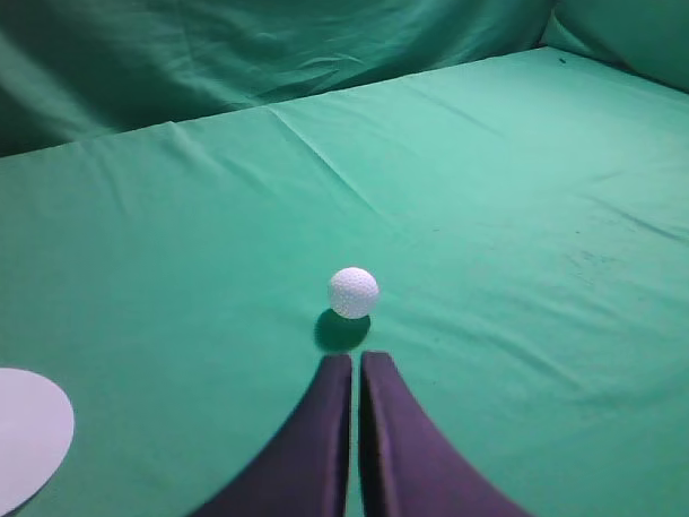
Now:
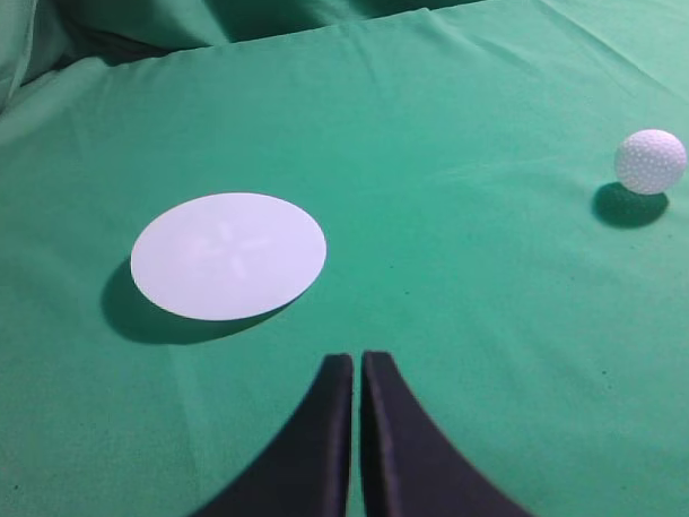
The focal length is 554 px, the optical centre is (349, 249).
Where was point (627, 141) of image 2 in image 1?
[334, 280]
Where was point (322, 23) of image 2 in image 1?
[63, 139]
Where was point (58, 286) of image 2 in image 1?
out of view
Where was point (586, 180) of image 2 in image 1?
[310, 308]
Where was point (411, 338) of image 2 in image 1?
[160, 505]
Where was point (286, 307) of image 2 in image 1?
[32, 497]
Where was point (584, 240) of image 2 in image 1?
[308, 369]
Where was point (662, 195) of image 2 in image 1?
[367, 317]
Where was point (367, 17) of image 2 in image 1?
[111, 131]
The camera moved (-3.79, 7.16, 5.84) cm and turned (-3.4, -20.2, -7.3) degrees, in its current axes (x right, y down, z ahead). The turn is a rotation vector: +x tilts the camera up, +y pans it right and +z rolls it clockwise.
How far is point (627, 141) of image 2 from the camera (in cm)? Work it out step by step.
Match in image 1: (334, 280)
Lens distortion: small
Without the rotation = (334, 280) rotated by (3.4, 20.2, 7.3) degrees = (533, 258)
Disparity in y = 258 - 141 = 117 px
Pixels from centre = 258 - 249 = 9 px
Depth = (focal length · move down - pixels from centre · move ahead) / disparity = (554 · 7.16 - 9 · 5.84) / 117 = (3966.64 - 52.56) / 117 = 3914.08 / 117 = 33.5 cm
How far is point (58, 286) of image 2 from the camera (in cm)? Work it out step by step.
Match in image 1: out of view, so can't triangulate
Depth by eye ≈ 34.7 cm
